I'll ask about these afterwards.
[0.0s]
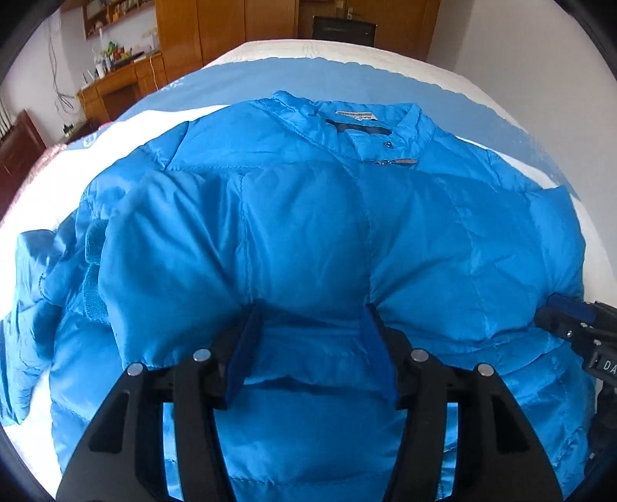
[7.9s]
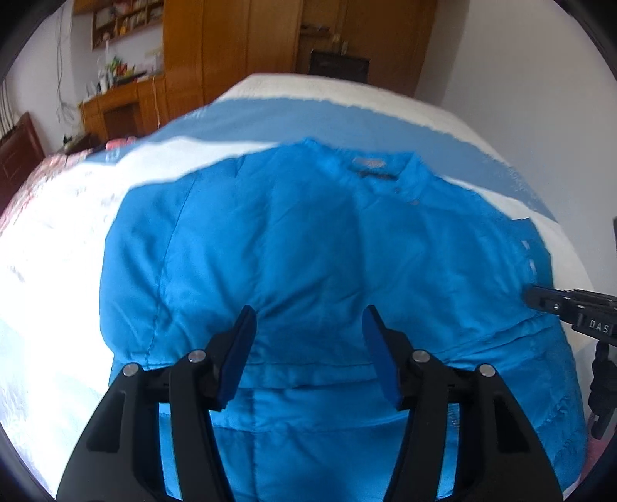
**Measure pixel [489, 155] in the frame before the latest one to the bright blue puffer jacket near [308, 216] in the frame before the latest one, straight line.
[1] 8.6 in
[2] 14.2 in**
1

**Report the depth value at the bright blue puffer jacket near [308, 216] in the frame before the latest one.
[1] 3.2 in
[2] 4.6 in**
2

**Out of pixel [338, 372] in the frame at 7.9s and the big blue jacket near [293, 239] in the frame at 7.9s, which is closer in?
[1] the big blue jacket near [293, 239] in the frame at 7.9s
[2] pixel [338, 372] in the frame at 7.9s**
2

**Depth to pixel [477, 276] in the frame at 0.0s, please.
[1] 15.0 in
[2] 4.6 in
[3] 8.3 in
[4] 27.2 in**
2

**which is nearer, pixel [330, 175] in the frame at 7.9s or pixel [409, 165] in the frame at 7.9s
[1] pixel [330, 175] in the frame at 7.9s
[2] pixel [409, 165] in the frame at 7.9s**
1

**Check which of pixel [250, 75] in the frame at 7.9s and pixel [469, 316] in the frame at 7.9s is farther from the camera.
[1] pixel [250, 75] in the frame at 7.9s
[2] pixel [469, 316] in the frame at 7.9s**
1

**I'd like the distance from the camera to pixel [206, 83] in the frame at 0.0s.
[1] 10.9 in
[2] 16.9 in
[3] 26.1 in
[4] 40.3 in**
1

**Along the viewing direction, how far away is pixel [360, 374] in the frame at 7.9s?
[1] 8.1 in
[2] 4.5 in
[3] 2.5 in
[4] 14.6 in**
2

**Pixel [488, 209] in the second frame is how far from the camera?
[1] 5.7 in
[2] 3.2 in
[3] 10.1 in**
3

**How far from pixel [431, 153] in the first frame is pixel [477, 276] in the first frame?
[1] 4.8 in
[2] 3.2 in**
1

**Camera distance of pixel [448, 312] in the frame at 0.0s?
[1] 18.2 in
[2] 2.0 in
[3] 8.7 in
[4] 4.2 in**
4

